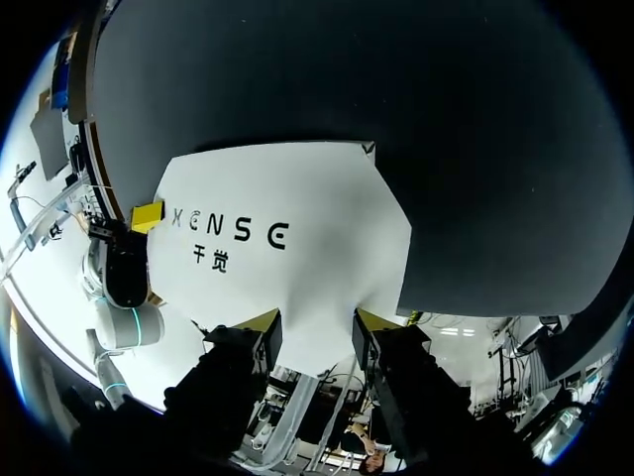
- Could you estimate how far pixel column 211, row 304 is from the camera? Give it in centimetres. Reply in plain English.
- 15 centimetres.
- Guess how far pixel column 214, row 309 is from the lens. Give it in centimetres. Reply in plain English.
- Roughly 15 centimetres from the viewpoint.
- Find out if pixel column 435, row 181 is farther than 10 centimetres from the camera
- yes
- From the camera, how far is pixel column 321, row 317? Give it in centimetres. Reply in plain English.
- About 12 centimetres.
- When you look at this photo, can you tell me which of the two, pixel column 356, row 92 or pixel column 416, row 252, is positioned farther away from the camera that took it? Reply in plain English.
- Pixel column 416, row 252 is the farther one.
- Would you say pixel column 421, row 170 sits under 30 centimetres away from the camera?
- yes
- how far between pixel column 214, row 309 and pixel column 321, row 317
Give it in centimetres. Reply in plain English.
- I'd say 9 centimetres.
